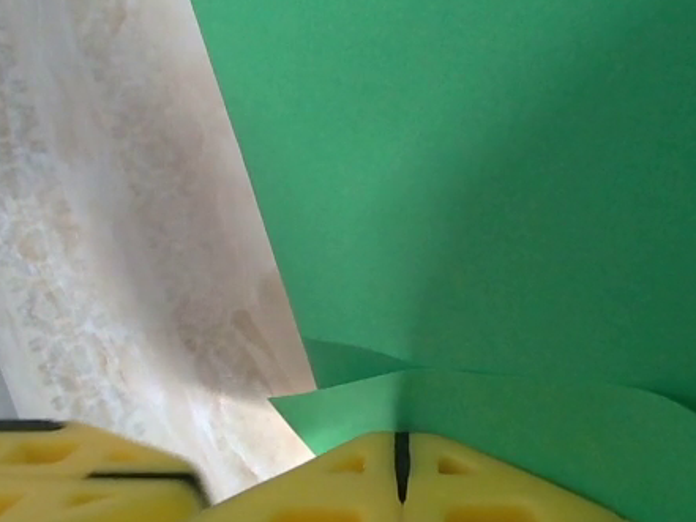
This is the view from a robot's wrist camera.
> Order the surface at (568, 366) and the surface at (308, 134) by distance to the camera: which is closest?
the surface at (568, 366)
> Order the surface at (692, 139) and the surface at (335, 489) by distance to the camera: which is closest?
the surface at (692, 139)
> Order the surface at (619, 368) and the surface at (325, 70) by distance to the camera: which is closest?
the surface at (619, 368)
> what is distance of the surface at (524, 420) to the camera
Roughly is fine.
~0.07 metres
